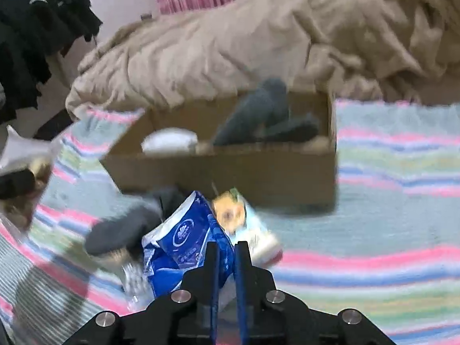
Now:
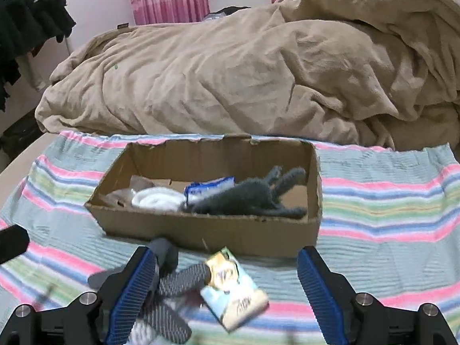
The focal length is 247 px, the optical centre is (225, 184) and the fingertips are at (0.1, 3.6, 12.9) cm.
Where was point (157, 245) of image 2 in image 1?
[165, 191]
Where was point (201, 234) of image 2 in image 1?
[210, 176]
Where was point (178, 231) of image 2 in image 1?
[188, 178]
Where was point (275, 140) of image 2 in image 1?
[289, 88]
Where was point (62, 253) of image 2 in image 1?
[78, 213]
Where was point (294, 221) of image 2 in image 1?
[305, 147]
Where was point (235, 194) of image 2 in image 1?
[239, 118]
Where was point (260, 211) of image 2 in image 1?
[265, 134]
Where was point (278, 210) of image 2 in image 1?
[284, 125]
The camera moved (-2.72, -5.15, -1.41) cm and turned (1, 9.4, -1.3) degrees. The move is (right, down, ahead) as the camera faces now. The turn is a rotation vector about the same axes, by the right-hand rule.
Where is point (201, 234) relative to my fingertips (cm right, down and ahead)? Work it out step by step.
Match in image 1: (210, 176)
Lens distortion: small
Corrected for the turn = (210, 176) rotated by (-1, -9.4, 1.3) degrees = (169, 179)
Shift in y = 179 - 234 = -55 px
Pixels from centre = 179 - 184 = -5 px
Depth = (focal length × move down - pixels from centre × move ahead) / shift = (247 × (-5.15) - (-5) × (-1.41)) / (-55) = (-1272.05 - 7.05) / (-55) = -1279.1 / (-55) = 23.3 cm
Right of the camera ≈ -2.4 cm
Down from the camera ≈ 4.8 cm
From the fingertips = (right, down, depth) - fingertips = (-2.4, 4.8, 23.3) - (0.1, 3.6, 12.9) = (-2.5, 1.2, 10.4) cm
Between the fingers? no
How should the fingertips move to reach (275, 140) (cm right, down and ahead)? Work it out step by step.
Match in image 1: (289, 88)
Lens distortion: too large to triangulate
Depth ≈ 28.8 cm
Right of the camera = (x - centre x) × depth / focal length = (275 - 225) × 28.8 / 247 = 5.8 cm
Down from the camera = (y - centre y) × depth / focal length = (140 - 184) × 28.8 / 247 = -5.1 cm
From the fingertips = (right, down, depth) - fingertips = (5.8, -5.1, 28.8) - (0.1, 3.6, 12.9) = (5.7, -8.7, 15.9) cm
Between the fingers? no
